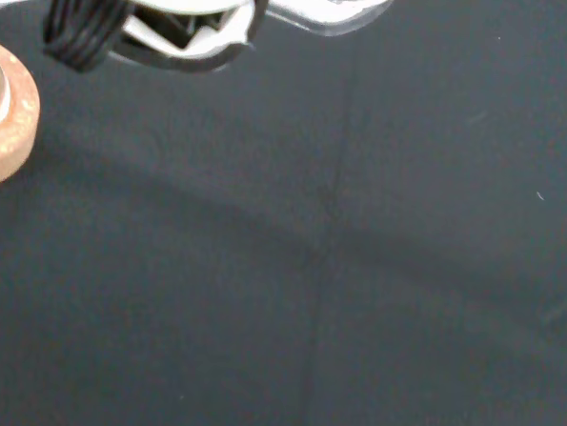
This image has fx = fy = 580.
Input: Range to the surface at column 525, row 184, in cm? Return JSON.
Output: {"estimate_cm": 52.0}
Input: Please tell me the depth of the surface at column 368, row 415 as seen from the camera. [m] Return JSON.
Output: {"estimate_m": 0.358}
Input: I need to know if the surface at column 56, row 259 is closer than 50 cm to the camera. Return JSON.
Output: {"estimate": true}
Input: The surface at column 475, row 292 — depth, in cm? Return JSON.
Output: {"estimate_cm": 44.0}
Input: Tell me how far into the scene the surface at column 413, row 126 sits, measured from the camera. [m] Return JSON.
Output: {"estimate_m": 0.482}
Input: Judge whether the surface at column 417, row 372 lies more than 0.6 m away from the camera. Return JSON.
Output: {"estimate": false}
